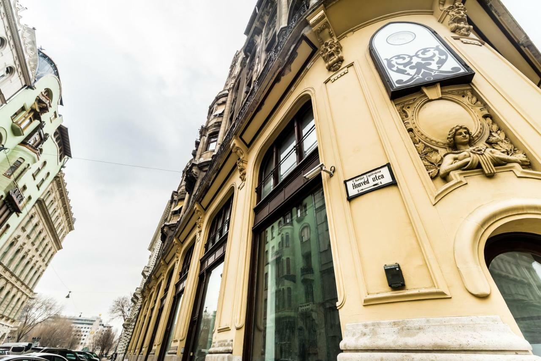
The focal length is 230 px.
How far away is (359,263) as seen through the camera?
10.2ft

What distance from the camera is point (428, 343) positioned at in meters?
2.15

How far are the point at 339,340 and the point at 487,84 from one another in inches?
190

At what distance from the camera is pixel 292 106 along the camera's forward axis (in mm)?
6988

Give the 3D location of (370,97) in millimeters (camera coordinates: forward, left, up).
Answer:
(4500, -1958, 1623)

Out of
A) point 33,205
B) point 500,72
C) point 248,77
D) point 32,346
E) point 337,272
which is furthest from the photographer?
point 33,205

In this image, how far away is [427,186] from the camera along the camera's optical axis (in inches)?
123

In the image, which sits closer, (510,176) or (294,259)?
(510,176)

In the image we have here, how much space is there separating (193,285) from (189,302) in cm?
72

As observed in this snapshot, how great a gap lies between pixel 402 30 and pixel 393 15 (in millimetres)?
1075

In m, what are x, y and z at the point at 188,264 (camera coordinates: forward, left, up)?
(12.92, 4.60, -4.73)

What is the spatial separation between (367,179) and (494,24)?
6.35 meters

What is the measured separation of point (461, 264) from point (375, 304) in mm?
1011

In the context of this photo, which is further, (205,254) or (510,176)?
(205,254)

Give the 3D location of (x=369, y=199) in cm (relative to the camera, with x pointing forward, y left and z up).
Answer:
(348, -150, -28)

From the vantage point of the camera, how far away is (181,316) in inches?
376

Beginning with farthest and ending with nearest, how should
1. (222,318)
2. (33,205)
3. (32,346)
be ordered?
(33,205) > (32,346) > (222,318)

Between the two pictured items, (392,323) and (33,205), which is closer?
(392,323)

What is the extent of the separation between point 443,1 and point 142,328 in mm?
28732

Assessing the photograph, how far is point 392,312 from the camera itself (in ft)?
8.47

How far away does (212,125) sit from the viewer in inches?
847

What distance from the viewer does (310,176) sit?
4.46m

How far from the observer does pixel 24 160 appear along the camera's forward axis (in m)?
27.8
